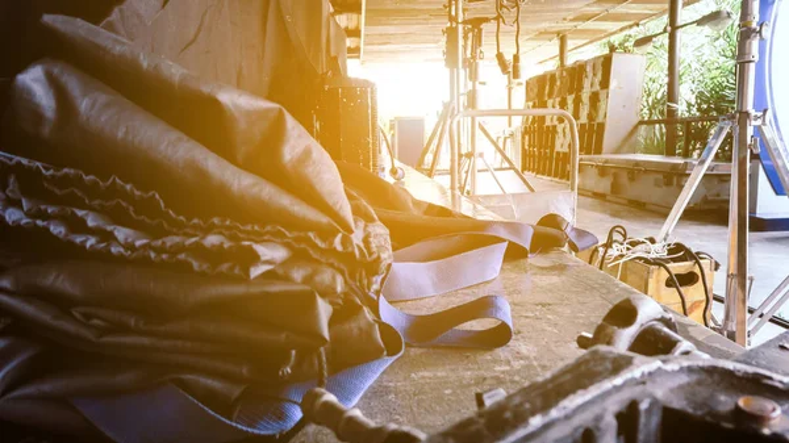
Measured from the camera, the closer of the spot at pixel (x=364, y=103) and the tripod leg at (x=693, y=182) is the spot at pixel (x=364, y=103).
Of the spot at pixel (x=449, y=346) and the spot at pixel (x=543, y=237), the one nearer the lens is the spot at pixel (x=449, y=346).
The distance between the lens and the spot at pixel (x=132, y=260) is 4.2 feet.
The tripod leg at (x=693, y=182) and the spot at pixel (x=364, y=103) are 5.2 feet apart.
